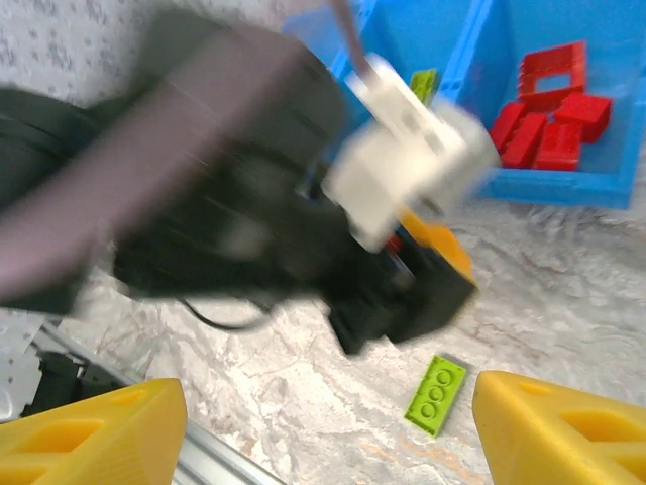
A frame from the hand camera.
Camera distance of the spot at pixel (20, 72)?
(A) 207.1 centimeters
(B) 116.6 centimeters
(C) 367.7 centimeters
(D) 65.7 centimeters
D
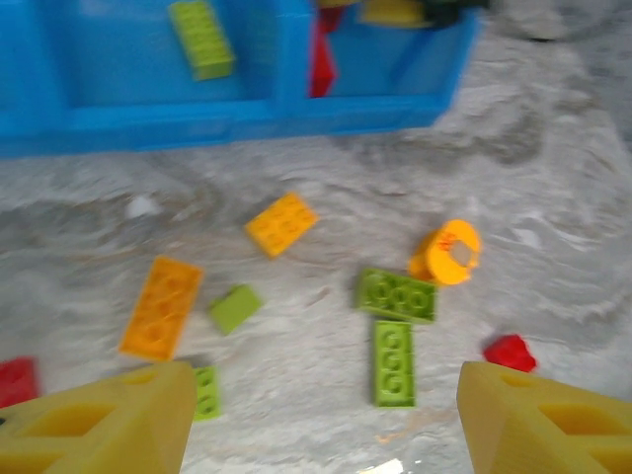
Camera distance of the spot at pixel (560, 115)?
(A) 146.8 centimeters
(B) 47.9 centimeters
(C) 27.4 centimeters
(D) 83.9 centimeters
B
